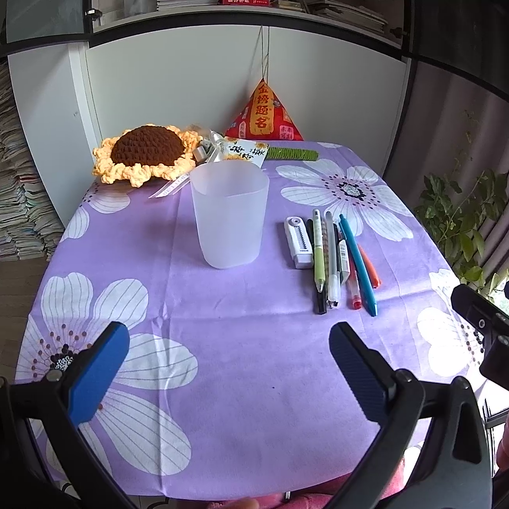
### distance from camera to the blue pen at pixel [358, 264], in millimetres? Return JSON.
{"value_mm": 249}

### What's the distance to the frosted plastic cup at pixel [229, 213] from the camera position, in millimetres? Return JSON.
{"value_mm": 207}

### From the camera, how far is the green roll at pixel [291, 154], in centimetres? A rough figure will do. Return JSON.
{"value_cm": 43}

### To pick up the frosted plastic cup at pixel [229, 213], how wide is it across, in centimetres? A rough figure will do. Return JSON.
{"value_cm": 7}

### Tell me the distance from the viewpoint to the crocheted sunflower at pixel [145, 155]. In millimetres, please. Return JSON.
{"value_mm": 341}

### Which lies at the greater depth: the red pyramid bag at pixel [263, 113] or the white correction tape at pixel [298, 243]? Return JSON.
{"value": "red pyramid bag"}

